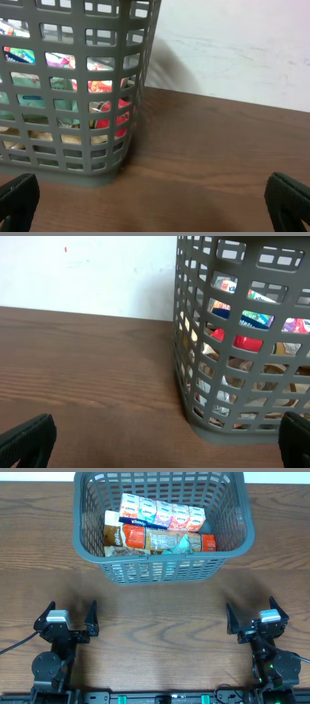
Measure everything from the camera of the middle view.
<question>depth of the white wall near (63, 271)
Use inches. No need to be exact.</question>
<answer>Depth: 22 inches.</answer>
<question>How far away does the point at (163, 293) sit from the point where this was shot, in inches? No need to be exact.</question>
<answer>The camera is 23 inches from the point at (163, 293).</answer>
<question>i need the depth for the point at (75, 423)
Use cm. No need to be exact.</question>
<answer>Around 29 centimeters.</answer>
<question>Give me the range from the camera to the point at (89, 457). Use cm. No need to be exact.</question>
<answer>Its depth is about 25 centimeters.</answer>
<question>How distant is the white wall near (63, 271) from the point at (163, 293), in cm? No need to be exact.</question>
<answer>It's about 27 centimeters.</answer>
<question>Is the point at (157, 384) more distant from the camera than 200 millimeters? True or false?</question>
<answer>true</answer>
